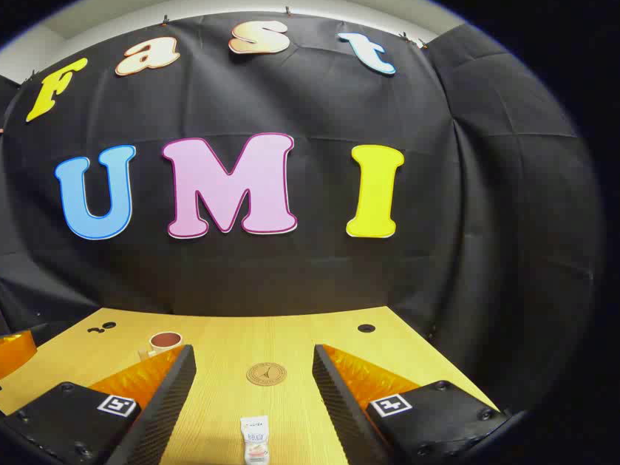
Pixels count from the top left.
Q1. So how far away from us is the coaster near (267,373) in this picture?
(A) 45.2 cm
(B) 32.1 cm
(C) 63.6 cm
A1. A

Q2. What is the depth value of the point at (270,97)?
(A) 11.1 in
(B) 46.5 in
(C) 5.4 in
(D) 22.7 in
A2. D

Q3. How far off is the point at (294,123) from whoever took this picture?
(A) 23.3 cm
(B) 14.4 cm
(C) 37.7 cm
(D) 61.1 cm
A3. D

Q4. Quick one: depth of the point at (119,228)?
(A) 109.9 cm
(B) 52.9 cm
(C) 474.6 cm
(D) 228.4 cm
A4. B

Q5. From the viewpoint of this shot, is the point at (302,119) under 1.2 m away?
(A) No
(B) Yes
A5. B

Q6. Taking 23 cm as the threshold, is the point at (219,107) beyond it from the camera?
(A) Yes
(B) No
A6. A

